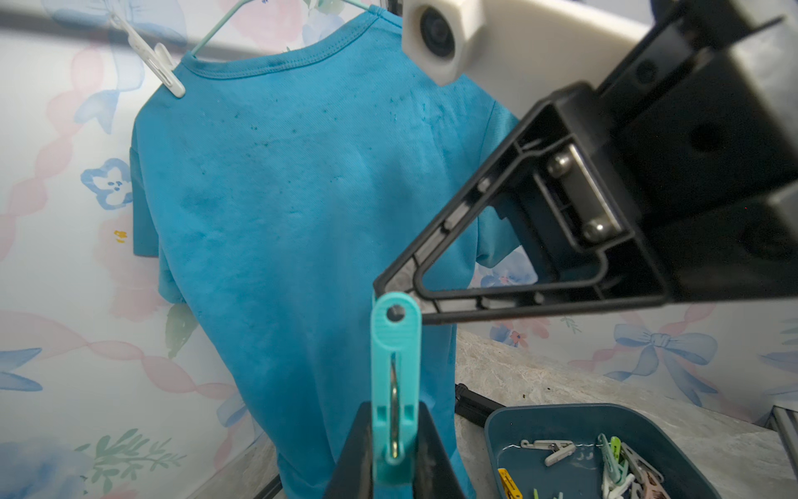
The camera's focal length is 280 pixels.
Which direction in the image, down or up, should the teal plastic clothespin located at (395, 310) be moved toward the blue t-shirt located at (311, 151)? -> Up
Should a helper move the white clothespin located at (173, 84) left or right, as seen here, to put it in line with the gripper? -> Right
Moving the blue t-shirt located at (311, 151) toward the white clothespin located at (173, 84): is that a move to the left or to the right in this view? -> Left
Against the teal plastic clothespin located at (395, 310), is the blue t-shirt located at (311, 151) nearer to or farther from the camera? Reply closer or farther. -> Farther
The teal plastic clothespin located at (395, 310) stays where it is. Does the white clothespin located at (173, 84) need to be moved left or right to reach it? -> Right
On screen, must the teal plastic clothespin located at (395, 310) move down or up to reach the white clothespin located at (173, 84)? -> Up
